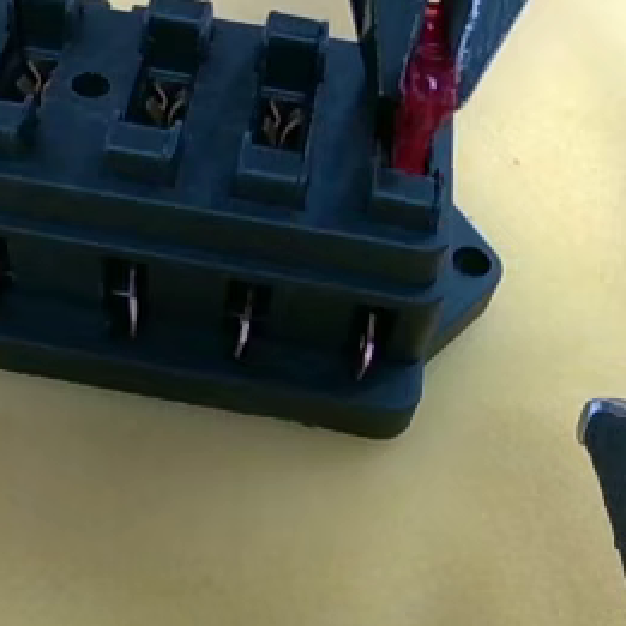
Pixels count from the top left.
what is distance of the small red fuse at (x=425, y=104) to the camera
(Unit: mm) 105 millimetres
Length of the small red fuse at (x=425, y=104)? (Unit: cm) 1.8 centimetres
